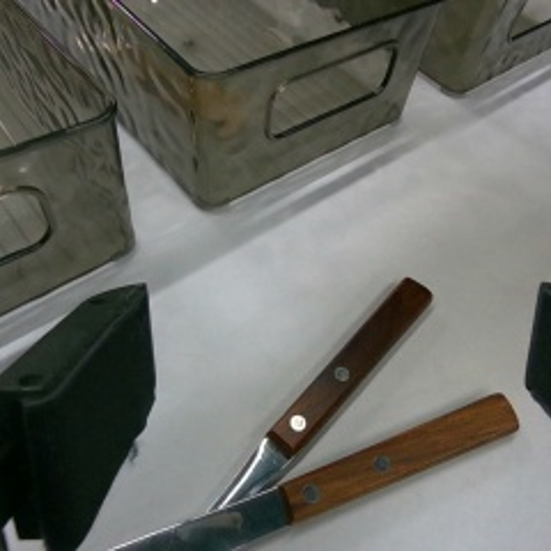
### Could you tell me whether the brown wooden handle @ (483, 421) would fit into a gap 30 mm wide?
yes

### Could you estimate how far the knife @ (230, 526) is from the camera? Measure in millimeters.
162 mm

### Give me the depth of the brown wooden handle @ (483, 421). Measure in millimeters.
192 mm

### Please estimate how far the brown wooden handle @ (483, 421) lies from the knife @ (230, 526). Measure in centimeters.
10.1 cm

